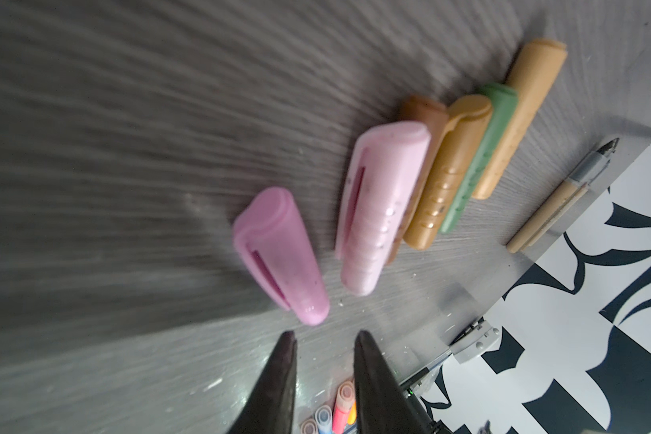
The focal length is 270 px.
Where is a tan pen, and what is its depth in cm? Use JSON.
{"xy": [471, 108], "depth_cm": 7.9}
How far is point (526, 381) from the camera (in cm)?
63.1
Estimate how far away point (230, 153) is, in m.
0.055
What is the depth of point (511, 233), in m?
0.262
